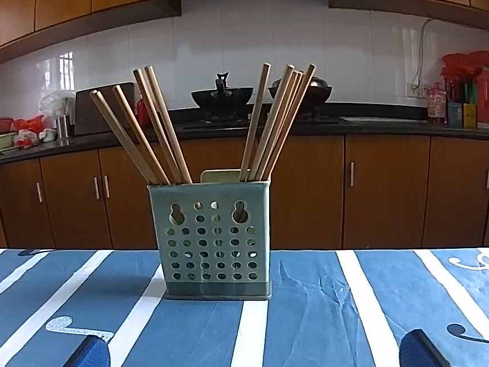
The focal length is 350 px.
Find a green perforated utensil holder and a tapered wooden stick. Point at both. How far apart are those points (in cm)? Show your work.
Green perforated utensil holder: pixel (210, 224), depth ≈ 38.0 cm
Tapered wooden stick: pixel (107, 112), depth ≈ 30.6 cm
Gap across the image ≈ 14.5 cm
Depth gap = 38.0 - 30.6 = 7.4 cm
Straight-line distance = √(gap across the image² + depth gap²) = √(14.5² + 7.4²) = 16.3 cm
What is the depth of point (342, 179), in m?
1.520
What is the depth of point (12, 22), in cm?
145.2
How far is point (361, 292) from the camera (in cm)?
41.9
